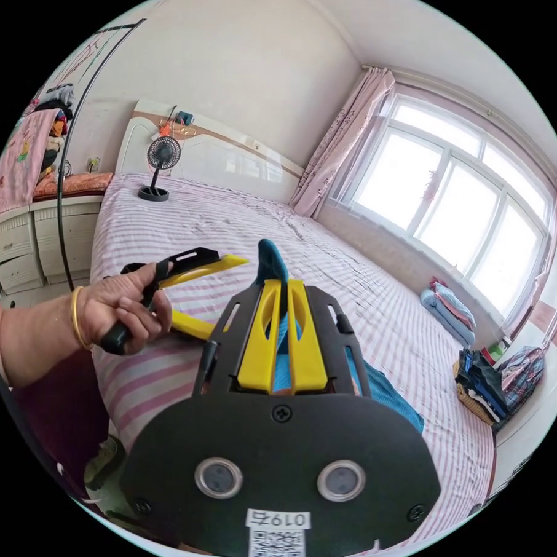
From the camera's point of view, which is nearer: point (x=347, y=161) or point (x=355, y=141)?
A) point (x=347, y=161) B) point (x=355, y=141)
B
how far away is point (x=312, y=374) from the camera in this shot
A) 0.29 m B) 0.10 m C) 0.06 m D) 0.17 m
C
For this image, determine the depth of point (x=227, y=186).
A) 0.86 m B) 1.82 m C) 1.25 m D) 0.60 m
B
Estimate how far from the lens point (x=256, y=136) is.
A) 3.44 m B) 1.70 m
B
